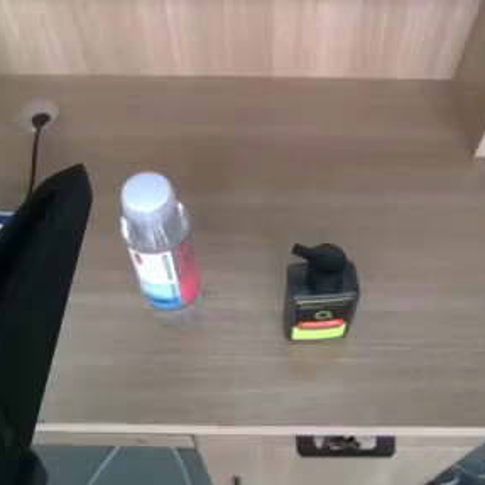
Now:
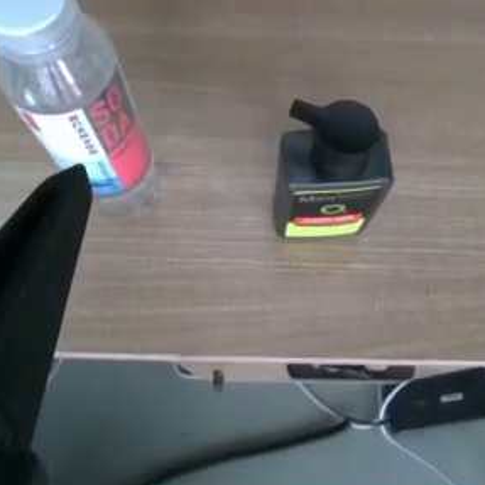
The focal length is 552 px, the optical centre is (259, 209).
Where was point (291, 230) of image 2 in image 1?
[296, 334]
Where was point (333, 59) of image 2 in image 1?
[322, 217]
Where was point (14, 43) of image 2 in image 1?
[138, 214]
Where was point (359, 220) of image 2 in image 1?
[342, 325]
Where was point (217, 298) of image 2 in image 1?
[244, 384]
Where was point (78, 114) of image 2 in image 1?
[167, 254]
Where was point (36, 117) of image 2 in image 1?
[142, 255]
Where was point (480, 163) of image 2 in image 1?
[428, 286]
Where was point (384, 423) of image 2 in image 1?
out of view
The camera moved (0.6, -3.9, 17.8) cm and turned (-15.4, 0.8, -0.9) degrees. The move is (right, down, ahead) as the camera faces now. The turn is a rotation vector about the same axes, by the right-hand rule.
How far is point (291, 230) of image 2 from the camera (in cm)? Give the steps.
Match in image 1: (296, 334)
Lens distortion: small
Corrected for the turn = (296, 334) rotated by (15.4, -0.8, 0.9) degrees = (287, 184)
Disparity in y = 184 - 230 = -46 px
Pixels from centre = 184 - 209 = -25 px
Depth = (focal length * move down - pixels from centre * move ahead) / disparity = (552 * (-3.9) - (-25) * 17.8) / (-46) = (-2152.8 - (-445)) / (-46) = -1707.8 / (-46) = 37.1 cm
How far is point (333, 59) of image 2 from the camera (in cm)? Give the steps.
Match in image 1: (322, 217)
Lens distortion: small
Corrected for the turn = (322, 217) rotated by (15.4, -0.8, 0.9) degrees = (317, 67)
Disparity in x = 317 - 333 = -16 px
Pixels from centre = 317 - 259 = 58 px
Depth = (focal length * move right - pixels from centre * move ahead) / disparity = (552 * 0.6 - 58 * 17.8) / (-16) = (331.2 - 1032.4) / (-16) = -701.2 / (-16) = 43.8 cm
